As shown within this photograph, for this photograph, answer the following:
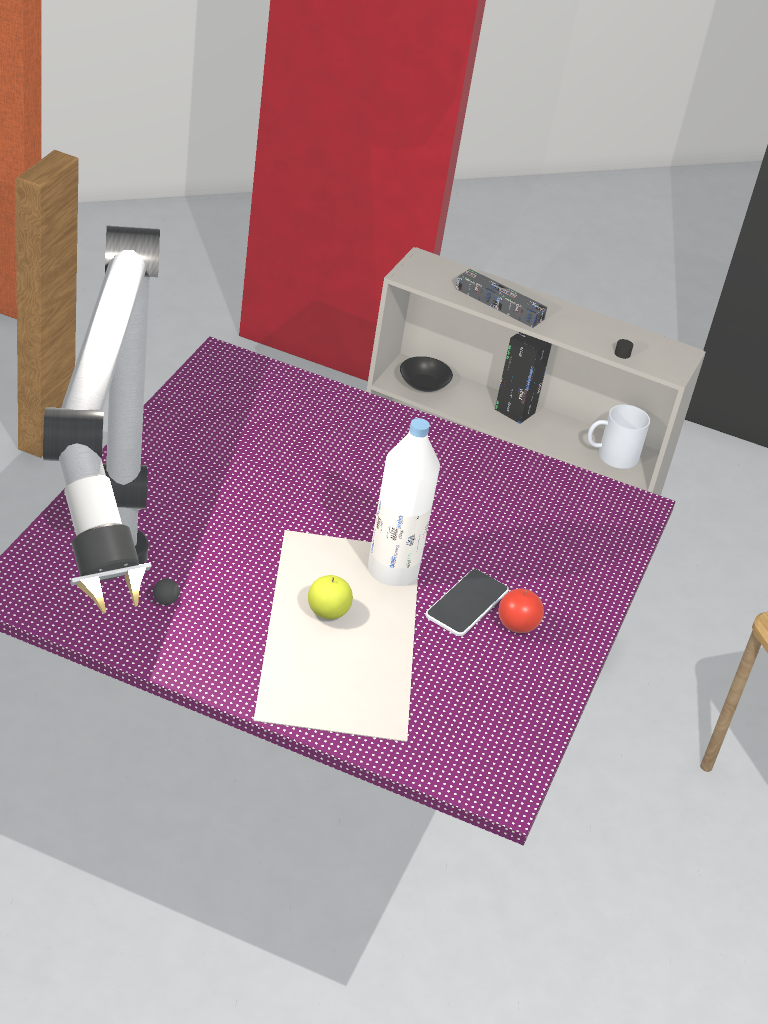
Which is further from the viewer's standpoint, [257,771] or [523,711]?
[257,771]

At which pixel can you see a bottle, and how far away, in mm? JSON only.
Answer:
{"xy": [404, 508], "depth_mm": 2667}

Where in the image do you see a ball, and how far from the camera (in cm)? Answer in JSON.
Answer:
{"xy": [166, 591], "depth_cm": 264.3}

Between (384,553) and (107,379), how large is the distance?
2.193 feet

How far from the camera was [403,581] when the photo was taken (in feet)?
9.100

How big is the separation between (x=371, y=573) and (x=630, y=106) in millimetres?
3431

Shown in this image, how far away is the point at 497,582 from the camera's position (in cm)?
280.9

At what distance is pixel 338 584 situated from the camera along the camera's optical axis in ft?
8.735

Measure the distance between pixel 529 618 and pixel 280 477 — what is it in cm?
55.5

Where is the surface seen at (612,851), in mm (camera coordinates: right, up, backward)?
(486, -723, -3507)

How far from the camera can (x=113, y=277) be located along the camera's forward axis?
7.672 ft

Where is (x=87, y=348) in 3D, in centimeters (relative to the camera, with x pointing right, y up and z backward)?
(-40.7, 22.4, -226.1)

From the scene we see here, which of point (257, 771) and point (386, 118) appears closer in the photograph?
point (257, 771)

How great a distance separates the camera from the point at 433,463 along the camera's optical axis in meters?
2.640

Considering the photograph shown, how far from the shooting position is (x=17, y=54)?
417.6 centimetres

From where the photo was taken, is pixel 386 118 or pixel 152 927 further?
pixel 386 118

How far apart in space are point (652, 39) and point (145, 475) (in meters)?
3.582

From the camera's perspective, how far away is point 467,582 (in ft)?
9.183

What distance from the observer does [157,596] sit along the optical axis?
8.687ft
